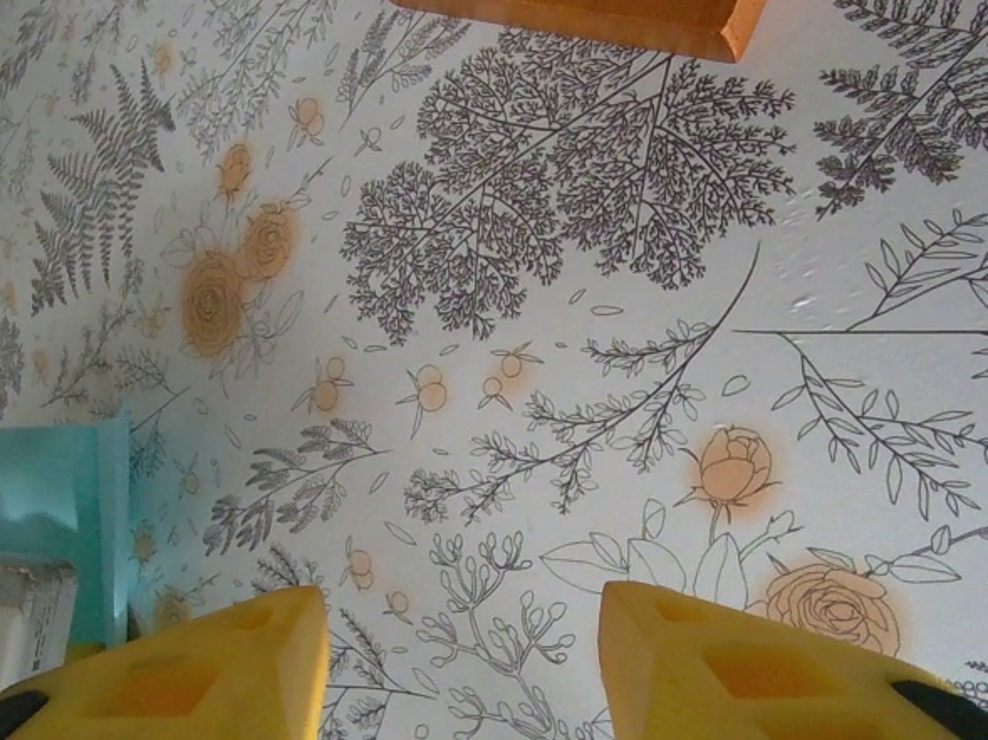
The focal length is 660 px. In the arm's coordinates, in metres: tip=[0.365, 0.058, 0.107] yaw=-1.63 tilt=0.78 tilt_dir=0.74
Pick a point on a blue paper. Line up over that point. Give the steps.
Blue paper: pixel (14, 484)
Going straight down, the gripper lands at: (668, 523)
Error right in the image ~ -0.280 m
Error up in the image ~ 0.001 m
Image right, in the arm's axes = (cos(yaw), sin(yaw)) = (cos(-1.63), sin(-1.63)) = (-0.059, -0.998)
Image up, in the arm's axes = (-sin(yaw), cos(yaw)) = (0.998, -0.059)
Move = error right * image right + error up * image up = -0.280 * (-0.059, -0.998) + 0.001 * (0.998, -0.059) = (0.018, 0.279) m
Target = tip + move = (0.365, 0.058) + (0.018, 0.279) = (0.383, 0.337) m
Distance to move = sqrt(0.018**2 + 0.279**2) = 0.280 m
Lined up before the move (within 0.02 m)? 0.280 >= 0.02, so no
